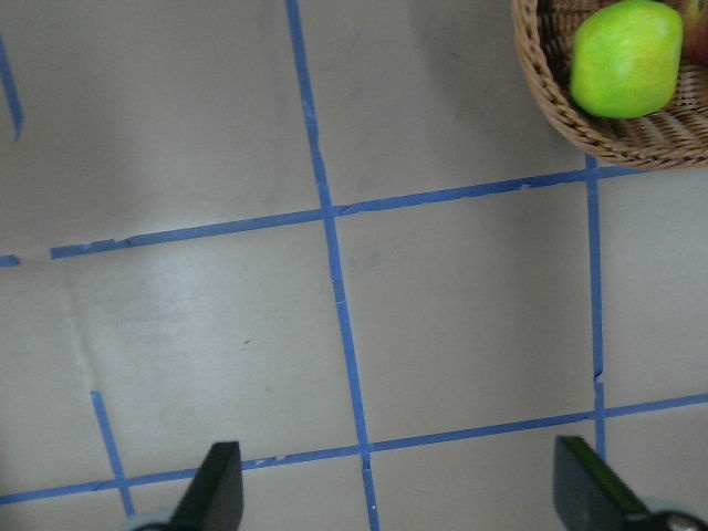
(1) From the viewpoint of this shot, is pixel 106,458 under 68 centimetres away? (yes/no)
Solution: Yes.
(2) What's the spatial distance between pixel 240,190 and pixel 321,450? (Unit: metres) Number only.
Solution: 0.266
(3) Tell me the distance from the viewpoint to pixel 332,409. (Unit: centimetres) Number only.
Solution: 49.9
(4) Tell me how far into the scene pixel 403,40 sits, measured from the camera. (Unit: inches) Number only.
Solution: 16.7
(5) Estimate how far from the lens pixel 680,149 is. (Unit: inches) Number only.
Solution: 15.6
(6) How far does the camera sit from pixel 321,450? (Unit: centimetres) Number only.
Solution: 50.9
